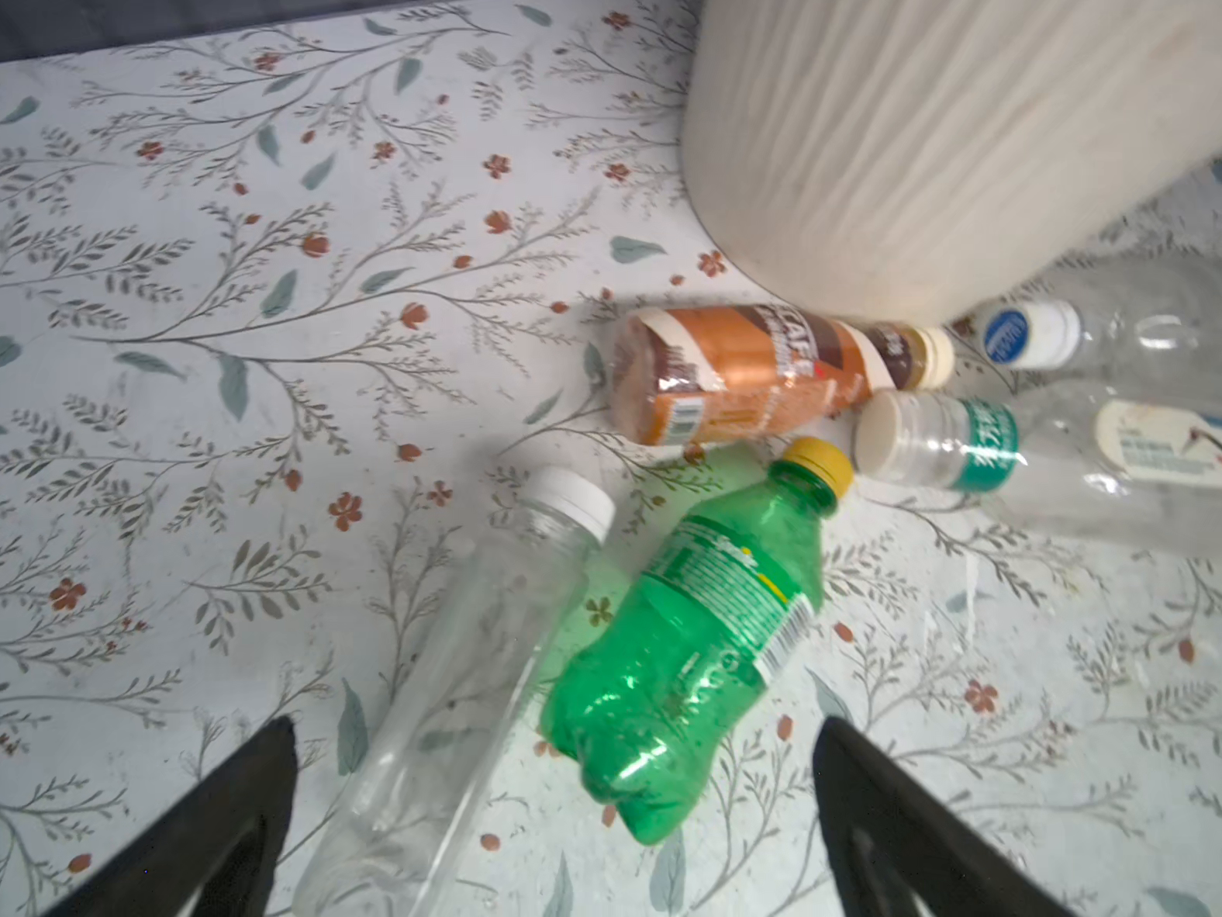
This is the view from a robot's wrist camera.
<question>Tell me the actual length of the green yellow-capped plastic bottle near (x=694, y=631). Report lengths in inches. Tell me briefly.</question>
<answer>Best guess, 6.1 inches.</answer>
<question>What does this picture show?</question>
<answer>A close view of plastic bottles, some clear and some colored, lying on a white surface printed with leaves and small flowers, with a pale ribbed container behind them and dark gripper tips at the bottom edge.</answer>
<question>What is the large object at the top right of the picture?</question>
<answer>A ribbed, cream-colored container</answer>
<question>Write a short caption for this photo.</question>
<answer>Several plastic bottles lie on a floral-patterned surface beside a ribbed, cream-colored container.</answer>
